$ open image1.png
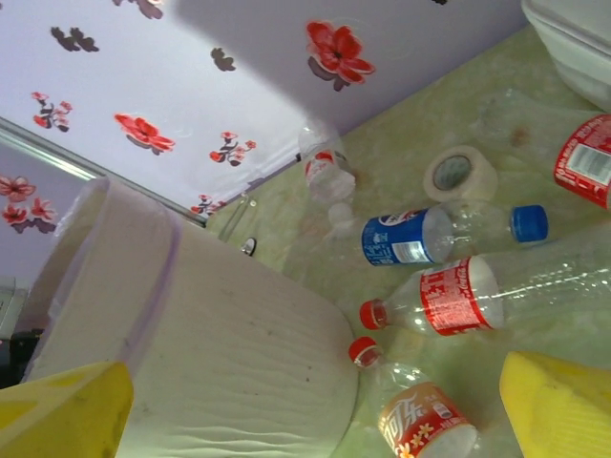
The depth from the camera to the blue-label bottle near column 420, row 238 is 35 centimeters.
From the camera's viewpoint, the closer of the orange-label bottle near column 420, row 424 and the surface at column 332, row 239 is the orange-label bottle near column 420, row 424.
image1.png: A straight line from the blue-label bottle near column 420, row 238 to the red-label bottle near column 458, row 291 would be 7 centimeters long.
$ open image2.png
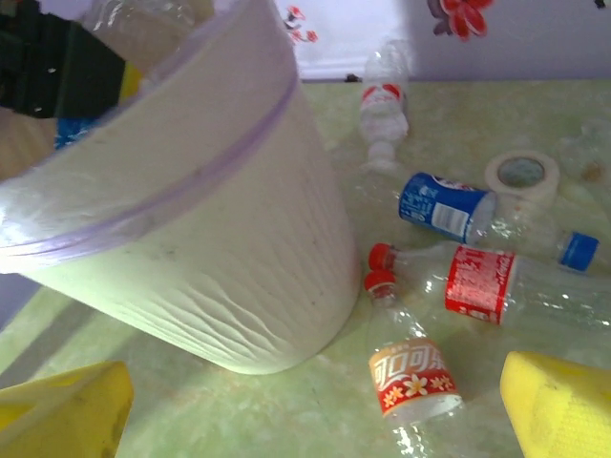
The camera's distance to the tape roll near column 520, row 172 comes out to 38 centimeters.
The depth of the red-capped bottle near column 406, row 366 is 28 centimeters.
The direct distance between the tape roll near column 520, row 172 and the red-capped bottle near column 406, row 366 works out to 24 centimeters.
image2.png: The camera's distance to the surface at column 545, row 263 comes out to 32 centimeters.
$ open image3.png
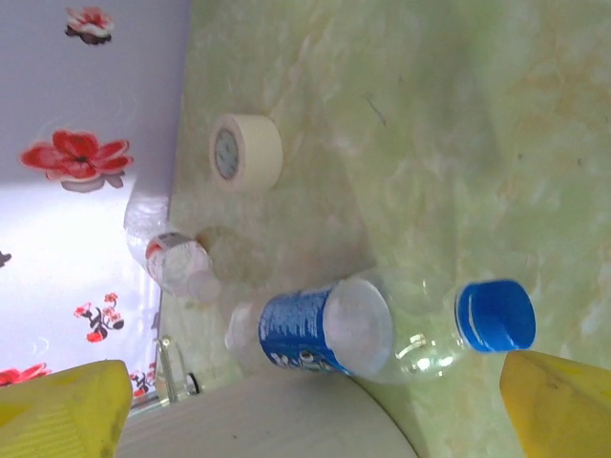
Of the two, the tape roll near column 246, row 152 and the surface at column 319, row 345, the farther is the tape roll near column 246, row 152.
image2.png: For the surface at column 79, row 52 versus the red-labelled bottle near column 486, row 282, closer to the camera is the surface at column 79, row 52.
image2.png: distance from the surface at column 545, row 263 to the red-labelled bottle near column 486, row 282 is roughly 7 centimeters
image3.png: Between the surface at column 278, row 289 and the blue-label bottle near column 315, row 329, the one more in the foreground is the blue-label bottle near column 315, row 329.
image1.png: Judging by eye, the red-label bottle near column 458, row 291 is 30 centimeters from the camera.
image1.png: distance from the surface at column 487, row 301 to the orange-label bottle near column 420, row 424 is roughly 11 centimeters
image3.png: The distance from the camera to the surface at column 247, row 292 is 40 centimeters.
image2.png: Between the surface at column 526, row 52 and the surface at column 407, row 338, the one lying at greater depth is the surface at column 526, row 52.
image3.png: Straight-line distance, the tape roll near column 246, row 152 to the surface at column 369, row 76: 11 centimeters.
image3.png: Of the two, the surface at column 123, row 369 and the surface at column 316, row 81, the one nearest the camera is the surface at column 123, row 369.
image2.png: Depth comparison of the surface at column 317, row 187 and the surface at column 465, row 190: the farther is the surface at column 465, row 190.
